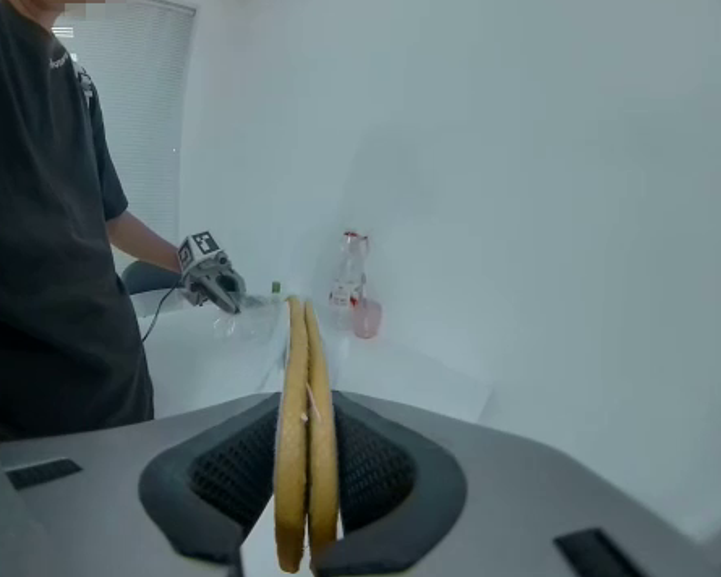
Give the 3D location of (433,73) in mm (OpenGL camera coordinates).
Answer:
(206, 519, -481)

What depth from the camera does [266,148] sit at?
889 mm

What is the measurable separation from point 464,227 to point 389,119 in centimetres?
35.2

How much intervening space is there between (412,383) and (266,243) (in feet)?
2.593

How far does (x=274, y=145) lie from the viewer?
0.865 meters

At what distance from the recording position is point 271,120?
0.846 meters

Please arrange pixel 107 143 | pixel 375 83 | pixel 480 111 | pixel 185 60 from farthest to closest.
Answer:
pixel 185 60, pixel 107 143, pixel 375 83, pixel 480 111

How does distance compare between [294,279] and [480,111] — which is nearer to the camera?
[480,111]

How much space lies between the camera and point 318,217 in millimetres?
804

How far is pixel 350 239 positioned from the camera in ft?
2.250

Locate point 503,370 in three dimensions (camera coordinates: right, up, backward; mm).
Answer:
(331, -188, -534)

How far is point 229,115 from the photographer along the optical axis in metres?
0.942

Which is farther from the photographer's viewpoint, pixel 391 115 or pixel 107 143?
pixel 107 143

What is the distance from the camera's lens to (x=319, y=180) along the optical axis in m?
0.770

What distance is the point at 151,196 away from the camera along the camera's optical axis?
3.235ft

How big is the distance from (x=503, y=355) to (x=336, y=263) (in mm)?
537

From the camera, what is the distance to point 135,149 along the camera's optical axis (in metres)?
0.829

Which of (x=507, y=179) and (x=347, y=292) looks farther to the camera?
(x=347, y=292)

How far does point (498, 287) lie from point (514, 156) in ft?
0.902

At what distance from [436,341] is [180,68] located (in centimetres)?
182.1

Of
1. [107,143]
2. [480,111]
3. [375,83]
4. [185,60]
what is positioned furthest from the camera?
[185,60]

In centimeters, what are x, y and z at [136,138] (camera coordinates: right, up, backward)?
(-115.4, 80.1, -81.2)

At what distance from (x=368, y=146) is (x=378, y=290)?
0.417 meters
